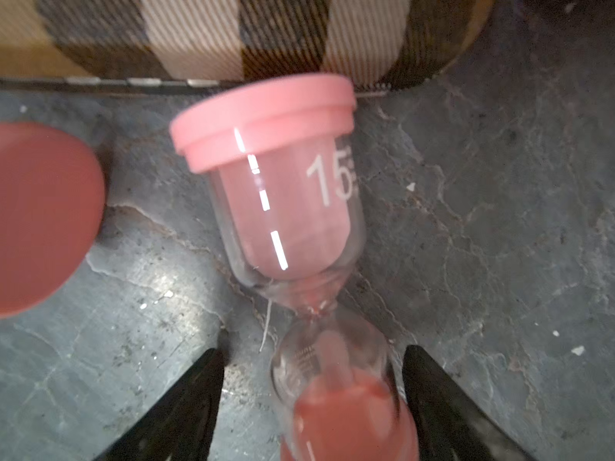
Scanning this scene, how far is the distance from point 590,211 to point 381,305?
0.093 m

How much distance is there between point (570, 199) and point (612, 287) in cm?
4.6

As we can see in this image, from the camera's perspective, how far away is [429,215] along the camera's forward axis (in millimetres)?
95

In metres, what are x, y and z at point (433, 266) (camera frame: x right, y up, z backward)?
(0.049, -0.013, -0.100)

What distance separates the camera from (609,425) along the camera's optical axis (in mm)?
127

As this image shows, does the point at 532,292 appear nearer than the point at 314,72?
No

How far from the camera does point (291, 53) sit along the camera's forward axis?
50 mm

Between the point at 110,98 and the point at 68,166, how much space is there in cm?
2.7

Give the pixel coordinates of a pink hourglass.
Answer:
(276, 187)

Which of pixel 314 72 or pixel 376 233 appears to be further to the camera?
pixel 376 233

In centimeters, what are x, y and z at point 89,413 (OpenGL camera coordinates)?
(-8.0, -6.3, -9.9)

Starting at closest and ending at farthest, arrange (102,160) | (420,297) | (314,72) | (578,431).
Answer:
(314,72) < (102,160) < (420,297) < (578,431)

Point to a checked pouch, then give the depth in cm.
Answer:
(265, 35), 4.8 cm

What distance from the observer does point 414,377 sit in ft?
0.277

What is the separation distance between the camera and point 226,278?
0.305 feet

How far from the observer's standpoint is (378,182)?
91 millimetres

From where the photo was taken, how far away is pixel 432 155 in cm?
9.1

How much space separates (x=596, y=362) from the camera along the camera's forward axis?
118 millimetres

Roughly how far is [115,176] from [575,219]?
0.171m
